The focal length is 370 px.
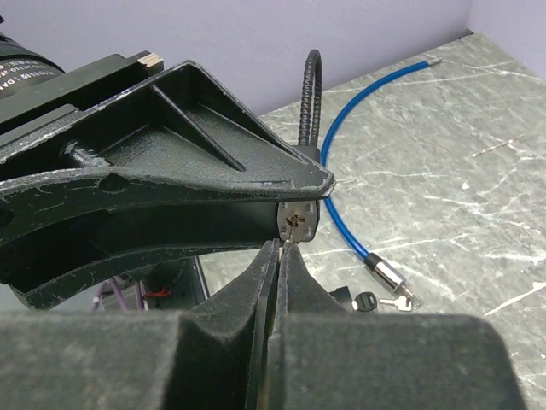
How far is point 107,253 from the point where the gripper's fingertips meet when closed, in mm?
72

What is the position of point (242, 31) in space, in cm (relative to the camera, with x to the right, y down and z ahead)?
(-5.1, -29.8, 63.5)

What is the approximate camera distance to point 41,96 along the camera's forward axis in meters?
0.133

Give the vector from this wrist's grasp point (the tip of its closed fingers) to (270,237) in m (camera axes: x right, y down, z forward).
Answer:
(-0.004, -0.003, 0.021)

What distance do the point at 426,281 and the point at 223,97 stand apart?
0.444m

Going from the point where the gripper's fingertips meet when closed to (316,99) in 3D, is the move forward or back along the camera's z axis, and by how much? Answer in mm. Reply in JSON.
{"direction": "forward", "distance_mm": 44}

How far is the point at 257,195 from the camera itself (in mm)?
140

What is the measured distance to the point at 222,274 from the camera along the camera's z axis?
56.9cm

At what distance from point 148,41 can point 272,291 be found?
1.987ft

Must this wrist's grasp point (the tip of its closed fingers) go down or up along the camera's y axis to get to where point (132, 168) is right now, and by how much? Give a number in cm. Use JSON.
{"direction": "up", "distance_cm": 3.0}

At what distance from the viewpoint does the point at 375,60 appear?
78.6cm

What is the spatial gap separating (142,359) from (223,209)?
14.2 centimetres

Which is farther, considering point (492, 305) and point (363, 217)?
point (363, 217)

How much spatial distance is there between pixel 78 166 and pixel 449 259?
1.666 ft

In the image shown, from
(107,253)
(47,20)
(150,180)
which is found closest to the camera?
(150,180)

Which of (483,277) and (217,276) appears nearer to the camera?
(483,277)

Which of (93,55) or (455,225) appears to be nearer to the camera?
(455,225)

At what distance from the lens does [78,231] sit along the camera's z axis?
0.158m

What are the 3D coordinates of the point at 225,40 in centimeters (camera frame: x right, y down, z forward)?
(-8.1, -28.2, 63.7)

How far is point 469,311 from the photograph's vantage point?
47.0 cm

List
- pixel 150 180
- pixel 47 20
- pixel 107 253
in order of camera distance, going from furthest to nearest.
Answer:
pixel 47 20 > pixel 107 253 > pixel 150 180

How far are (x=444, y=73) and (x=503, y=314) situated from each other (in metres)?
0.484

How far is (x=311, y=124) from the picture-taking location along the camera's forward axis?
185mm

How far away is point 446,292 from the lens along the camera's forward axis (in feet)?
1.603

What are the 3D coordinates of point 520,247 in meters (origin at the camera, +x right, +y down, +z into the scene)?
(0.352, 0.060, 0.502)

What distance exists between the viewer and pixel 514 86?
667 mm

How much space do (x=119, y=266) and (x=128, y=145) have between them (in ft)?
0.178
